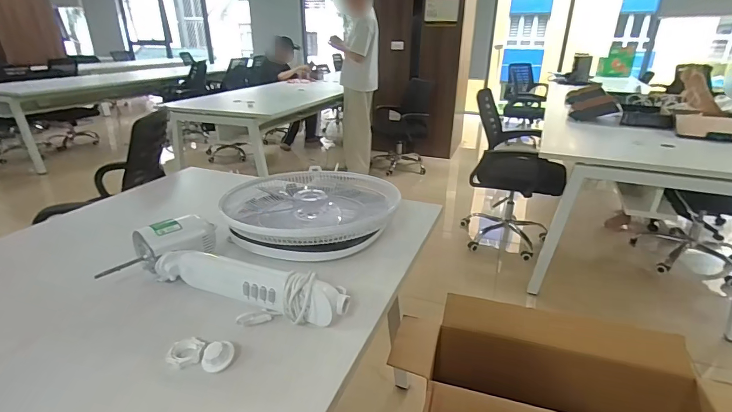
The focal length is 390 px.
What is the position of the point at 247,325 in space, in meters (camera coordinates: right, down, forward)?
(-0.209, 0.210, 0.682)

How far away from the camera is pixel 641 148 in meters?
2.10

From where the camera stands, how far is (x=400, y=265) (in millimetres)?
888

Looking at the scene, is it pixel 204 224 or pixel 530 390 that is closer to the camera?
pixel 204 224

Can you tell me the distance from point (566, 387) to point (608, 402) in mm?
99

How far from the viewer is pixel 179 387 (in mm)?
579

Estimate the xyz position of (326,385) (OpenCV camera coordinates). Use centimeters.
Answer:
(-6.0, 26.9, 58.1)

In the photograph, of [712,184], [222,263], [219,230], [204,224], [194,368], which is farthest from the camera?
[712,184]

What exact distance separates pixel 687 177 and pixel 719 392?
45.94 inches

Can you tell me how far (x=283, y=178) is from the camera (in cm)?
124.1

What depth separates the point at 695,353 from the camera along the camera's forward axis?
6.204ft

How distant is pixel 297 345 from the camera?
655 mm

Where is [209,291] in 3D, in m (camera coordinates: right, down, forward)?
(-0.315, 0.173, 0.781)

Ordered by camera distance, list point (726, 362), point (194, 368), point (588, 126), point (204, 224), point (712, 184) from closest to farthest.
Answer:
1. point (194, 368)
2. point (204, 224)
3. point (712, 184)
4. point (726, 362)
5. point (588, 126)

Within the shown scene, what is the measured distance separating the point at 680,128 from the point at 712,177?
569 millimetres

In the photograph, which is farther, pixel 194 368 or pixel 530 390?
pixel 530 390

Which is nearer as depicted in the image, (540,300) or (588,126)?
(540,300)

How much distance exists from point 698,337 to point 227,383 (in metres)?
2.27

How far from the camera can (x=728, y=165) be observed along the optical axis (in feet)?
6.19

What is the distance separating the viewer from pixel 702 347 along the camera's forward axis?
6.188ft

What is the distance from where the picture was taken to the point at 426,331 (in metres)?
1.07

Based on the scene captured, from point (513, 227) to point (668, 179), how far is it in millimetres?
1011

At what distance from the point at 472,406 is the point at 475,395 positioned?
29 mm
